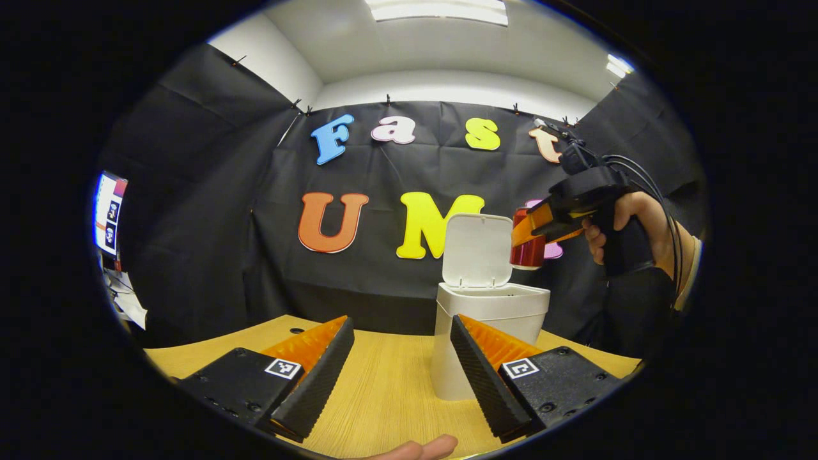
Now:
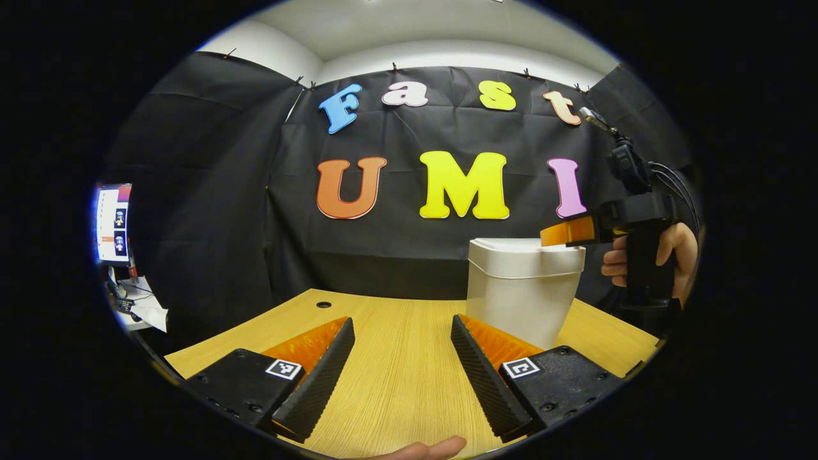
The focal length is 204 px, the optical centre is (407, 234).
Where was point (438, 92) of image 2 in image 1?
[426, 130]
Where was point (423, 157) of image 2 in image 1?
[404, 197]
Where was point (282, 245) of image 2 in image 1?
[260, 269]
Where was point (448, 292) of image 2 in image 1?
[417, 329]
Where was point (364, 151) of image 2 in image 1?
[348, 186]
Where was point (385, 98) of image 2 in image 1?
[374, 133]
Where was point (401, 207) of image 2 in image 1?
[379, 245]
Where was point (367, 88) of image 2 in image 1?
[359, 120]
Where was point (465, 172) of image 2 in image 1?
[443, 215]
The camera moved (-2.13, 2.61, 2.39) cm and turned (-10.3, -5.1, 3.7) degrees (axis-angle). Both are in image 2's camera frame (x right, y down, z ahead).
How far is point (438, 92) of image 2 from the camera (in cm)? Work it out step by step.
In image 1: (426, 130)
Lens distortion: too large to triangulate
Estimated depth ≈ 74.3 cm
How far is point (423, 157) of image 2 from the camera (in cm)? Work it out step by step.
In image 1: (404, 197)
Lens distortion: too large to triangulate
Estimated depth ≈ 74.8 cm
